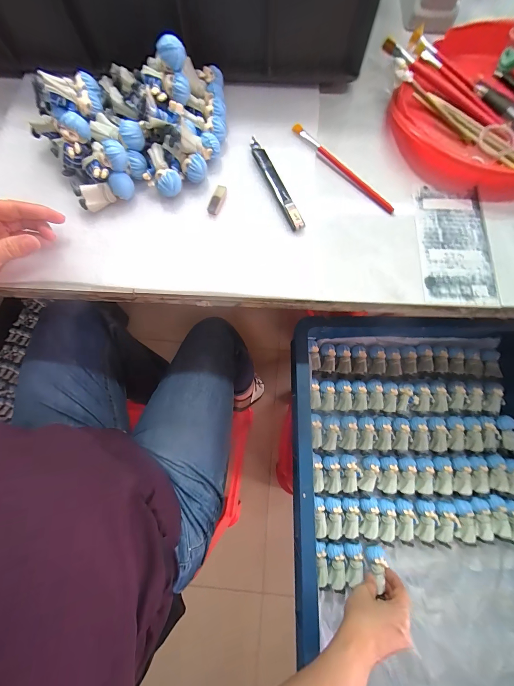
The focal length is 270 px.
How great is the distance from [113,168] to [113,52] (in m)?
0.172

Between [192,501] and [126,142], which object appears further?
[192,501]

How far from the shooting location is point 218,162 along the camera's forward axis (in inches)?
12.80

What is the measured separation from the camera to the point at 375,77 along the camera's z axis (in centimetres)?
36.3

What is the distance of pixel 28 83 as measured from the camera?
37.1 cm

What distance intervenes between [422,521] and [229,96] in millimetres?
690

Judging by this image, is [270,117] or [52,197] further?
[270,117]

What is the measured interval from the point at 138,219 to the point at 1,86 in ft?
1.018

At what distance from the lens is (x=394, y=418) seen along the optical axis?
472 millimetres

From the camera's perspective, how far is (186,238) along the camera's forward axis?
0.305m

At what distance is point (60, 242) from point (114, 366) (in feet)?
0.908

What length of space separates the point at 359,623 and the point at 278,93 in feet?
2.249

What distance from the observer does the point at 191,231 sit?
0.307 meters

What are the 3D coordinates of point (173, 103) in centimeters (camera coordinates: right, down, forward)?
(-9.2, -26.2, 29.3)

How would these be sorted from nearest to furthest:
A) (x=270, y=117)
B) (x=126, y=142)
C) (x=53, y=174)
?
1. (x=126, y=142)
2. (x=53, y=174)
3. (x=270, y=117)

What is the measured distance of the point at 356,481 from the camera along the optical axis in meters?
0.432

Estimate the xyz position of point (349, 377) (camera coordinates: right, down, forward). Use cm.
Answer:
(17.1, 6.3, 49.4)

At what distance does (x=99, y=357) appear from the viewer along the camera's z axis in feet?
1.628

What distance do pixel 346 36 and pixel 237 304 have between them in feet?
1.194

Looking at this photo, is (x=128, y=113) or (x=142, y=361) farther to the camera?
(x=142, y=361)

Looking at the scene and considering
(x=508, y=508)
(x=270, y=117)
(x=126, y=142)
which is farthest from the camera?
(x=508, y=508)

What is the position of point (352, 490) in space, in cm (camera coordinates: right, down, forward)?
(15.1, 23.5, 42.5)

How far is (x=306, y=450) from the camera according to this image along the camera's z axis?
0.411 m
